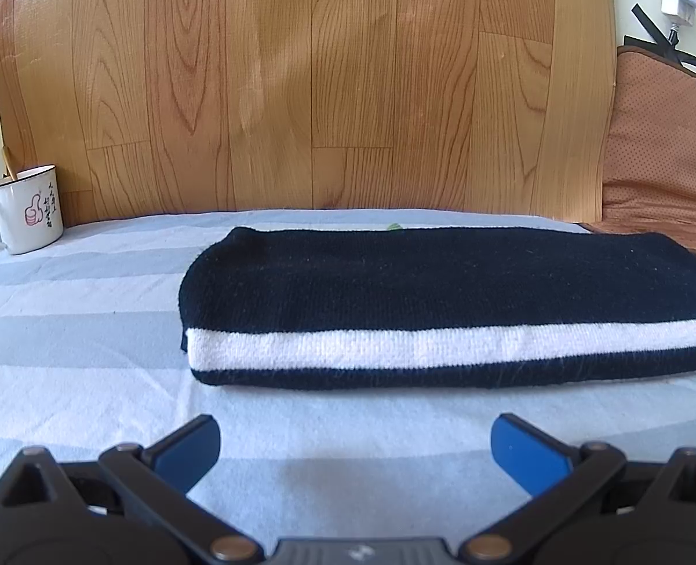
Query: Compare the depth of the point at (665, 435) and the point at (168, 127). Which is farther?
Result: the point at (168, 127)
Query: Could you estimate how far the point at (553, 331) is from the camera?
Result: 18.7 centimetres
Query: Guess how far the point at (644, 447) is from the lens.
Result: 16.2 centimetres
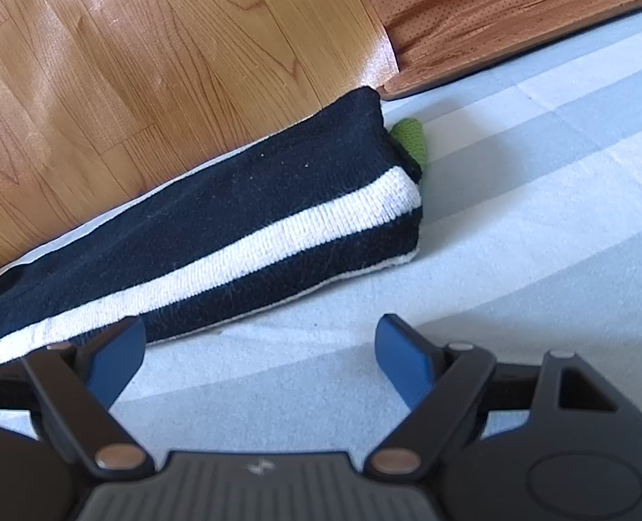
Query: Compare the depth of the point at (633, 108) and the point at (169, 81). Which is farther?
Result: the point at (169, 81)
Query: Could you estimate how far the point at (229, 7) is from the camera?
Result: 39.0 centimetres
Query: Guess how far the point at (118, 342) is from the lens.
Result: 10.5 centimetres
